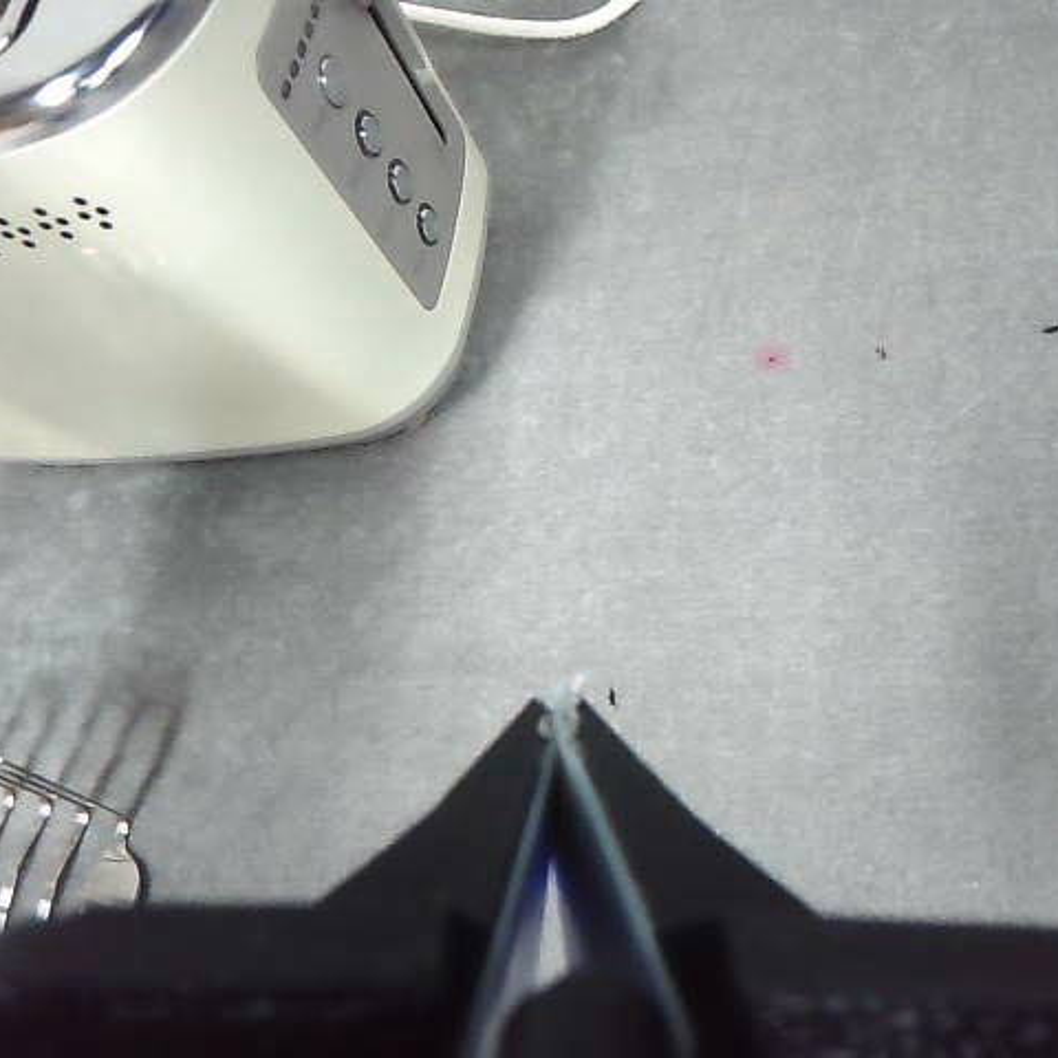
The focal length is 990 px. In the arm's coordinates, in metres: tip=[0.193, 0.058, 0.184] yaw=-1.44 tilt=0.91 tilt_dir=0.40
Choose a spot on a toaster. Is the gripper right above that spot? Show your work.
Toaster: at (168, 230)
Spot straight below the gripper: (769, 899)
Gap right in the picture ≈ -0.126 m
Gap up in the picture ≈ 0.156 m
Picture right, in the arm's axes = (cos(yaw), sin(yaw)) = (cos(-1.44), sin(-1.44)) = (0.130, -0.991)
Picture up, in the arm's axes = (-sin(yaw), cos(yaw)) = (0.991, 0.130)
Move = gap right · picture right + gap up · picture up = -0.126 · (0.130, -0.991) + 0.156 · (0.991, 0.130) = (0.138, 0.145) m
Goal = tip + move = (0.193, 0.058) + (0.138, 0.145) = (0.331, 0.203) m
Length of the move = √(0.138² + 0.145²) = 0.200 m
Lined up (within 0.02 m)? 0.200 ≥ 0.02, so no
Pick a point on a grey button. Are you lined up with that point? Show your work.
Grey button: at (329, 71)
Spot straight below the gripper: (769, 899)
Gap right in the picture ≈ -0.086 m
Gap up in the picture ≈ 0.209 m
Picture right, in the arm's axes = (cos(yaw), sin(yaw)) = (cos(-1.44), sin(-1.44)) = (0.130, -0.991)
Picture up, in the arm's axes = (-sin(yaw), cos(yaw)) = (0.991, 0.130)
Move = gap right · picture right + gap up · picture up = -0.086 · (0.130, -0.991) + 0.209 · (0.991, 0.130) = (0.196, 0.112) m
Goal = tip + move = (0.193, 0.058) + (0.196, 0.112) = (0.389, 0.170) m
Length of the move = √(0.196² + 0.112²) = 0.226 m
Lined up (within 0.02 m)? 0.226 ≥ 0.02, so no
